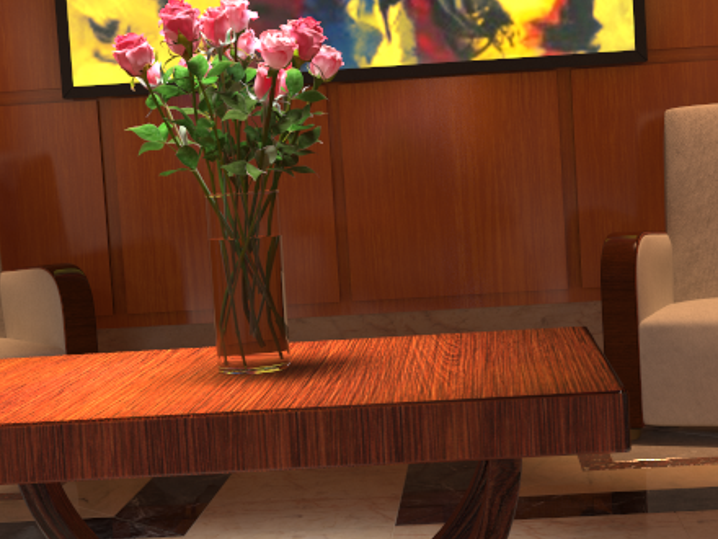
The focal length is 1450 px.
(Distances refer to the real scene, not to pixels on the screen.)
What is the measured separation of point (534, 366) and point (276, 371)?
420mm

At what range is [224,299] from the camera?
7.56 ft

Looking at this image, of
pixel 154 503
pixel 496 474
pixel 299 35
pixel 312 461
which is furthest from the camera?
pixel 154 503

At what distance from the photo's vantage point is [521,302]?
5.02 metres

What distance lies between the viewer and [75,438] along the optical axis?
78.2 inches

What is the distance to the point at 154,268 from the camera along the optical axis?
510 cm

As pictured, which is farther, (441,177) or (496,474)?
(441,177)

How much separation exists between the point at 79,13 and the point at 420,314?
1.56 metres

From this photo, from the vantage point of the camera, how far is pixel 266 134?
2228 millimetres

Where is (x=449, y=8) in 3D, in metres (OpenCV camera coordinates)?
(0.31, -0.88, 4.87)

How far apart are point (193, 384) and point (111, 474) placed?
11.3 inches

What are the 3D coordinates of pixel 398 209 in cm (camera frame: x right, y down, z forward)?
(14, -21, 501)

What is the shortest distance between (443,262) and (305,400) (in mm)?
3019

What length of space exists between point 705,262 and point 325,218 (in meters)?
1.35

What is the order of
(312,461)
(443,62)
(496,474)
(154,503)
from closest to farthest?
(312,461) < (496,474) < (154,503) < (443,62)

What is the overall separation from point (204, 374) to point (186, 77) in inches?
18.8

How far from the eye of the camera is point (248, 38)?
7.88ft

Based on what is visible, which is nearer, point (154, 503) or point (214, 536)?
point (214, 536)

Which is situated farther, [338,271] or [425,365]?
[338,271]

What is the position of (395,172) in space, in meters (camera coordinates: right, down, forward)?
(0.13, -0.34, 5.00)

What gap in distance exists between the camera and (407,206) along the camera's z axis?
16.4 ft

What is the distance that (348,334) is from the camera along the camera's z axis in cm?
509

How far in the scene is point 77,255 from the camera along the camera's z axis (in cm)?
511
